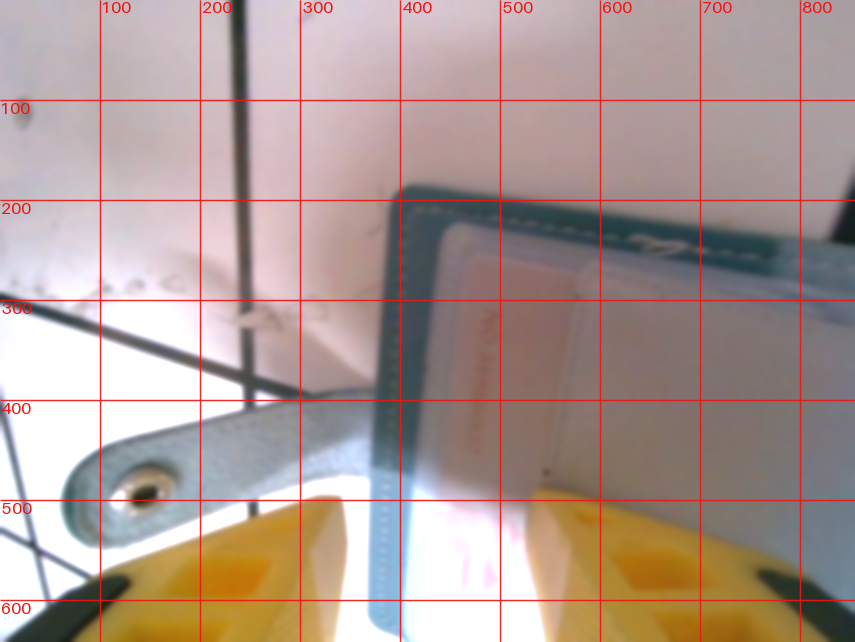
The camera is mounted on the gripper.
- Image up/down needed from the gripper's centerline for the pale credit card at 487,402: up
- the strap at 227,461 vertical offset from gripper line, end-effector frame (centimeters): up 0.6
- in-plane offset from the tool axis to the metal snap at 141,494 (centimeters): left 5.2, then up 0.6
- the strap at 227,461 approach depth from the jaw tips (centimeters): 0.9
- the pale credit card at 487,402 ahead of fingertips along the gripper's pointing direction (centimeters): 0.9
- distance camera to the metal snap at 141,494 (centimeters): 9.0
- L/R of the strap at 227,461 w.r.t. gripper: left
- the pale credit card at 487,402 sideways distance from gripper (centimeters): right 0.9
